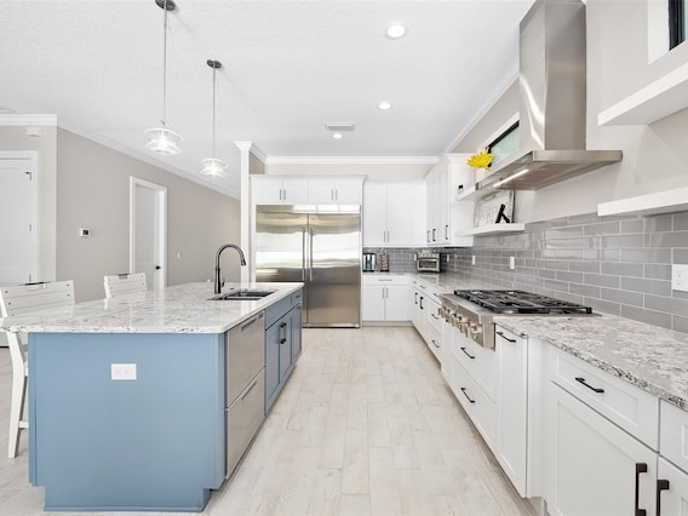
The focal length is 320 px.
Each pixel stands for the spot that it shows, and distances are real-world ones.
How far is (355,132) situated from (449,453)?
3781 millimetres

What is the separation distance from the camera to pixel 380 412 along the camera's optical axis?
95.2 inches

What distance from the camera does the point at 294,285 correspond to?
3.14 m

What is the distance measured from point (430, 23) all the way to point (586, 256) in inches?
74.0

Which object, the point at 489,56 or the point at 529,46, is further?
the point at 489,56

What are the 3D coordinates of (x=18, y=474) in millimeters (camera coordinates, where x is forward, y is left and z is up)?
(1836, 1787, -1192)

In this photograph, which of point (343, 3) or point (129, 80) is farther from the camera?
point (129, 80)

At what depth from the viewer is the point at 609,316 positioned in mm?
1599

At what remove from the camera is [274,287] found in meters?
3.00

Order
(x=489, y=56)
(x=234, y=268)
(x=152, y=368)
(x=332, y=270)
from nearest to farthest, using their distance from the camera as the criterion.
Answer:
(x=152, y=368) → (x=489, y=56) → (x=332, y=270) → (x=234, y=268)

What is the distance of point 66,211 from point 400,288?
462 cm

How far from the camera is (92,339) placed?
1.52 metres

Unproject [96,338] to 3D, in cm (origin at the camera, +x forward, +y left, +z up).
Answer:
(152, 114, -37)

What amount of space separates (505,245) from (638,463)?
225 centimetres

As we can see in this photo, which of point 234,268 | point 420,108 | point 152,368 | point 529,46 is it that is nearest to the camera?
point 152,368

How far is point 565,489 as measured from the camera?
1.20 metres

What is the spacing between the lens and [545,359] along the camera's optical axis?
1.36m

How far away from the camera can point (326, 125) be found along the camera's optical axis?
406 centimetres

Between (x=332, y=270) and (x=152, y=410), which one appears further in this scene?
(x=332, y=270)

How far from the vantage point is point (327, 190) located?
16.3 feet

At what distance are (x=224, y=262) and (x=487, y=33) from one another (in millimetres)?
8611

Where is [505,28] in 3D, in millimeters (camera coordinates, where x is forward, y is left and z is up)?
(2213, -1152, 1629)

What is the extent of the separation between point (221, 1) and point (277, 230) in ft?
10.0
